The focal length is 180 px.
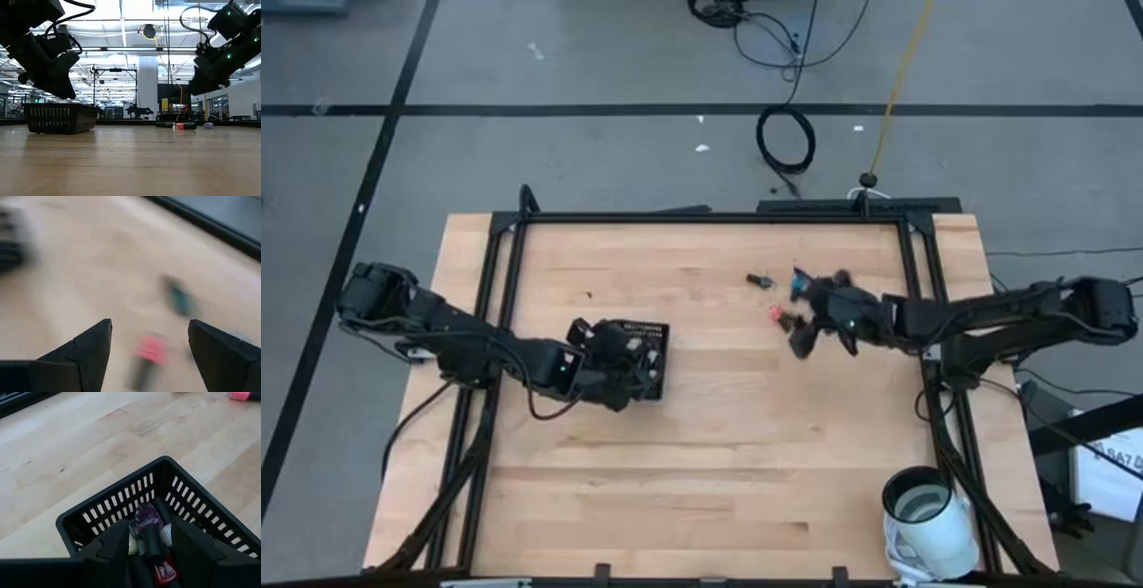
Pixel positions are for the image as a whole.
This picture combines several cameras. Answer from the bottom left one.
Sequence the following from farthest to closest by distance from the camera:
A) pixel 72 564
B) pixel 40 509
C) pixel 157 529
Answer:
pixel 40 509, pixel 157 529, pixel 72 564

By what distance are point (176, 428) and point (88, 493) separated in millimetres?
158

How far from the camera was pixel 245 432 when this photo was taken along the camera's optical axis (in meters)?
0.247

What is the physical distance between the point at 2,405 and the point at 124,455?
22.5 centimetres

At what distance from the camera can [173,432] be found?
0.835 ft

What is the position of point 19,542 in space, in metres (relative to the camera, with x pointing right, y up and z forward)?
(-0.114, -0.054, 0.181)

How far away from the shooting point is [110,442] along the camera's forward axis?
25.0cm

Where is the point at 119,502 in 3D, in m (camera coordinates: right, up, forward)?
(-0.009, -0.011, 0.159)

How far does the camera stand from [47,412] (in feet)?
0.968

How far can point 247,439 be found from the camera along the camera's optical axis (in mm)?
240

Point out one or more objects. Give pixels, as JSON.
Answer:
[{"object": "part-filled tray", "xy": [186, 490]}]

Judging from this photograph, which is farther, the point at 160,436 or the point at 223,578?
the point at 160,436

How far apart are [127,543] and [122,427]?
0.695ft

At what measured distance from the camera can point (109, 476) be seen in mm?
219

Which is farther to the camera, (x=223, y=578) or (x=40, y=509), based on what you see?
(x=40, y=509)

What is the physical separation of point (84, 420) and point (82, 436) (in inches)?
1.44

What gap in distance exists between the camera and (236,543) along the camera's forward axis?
0.131 m

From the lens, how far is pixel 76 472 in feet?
0.738
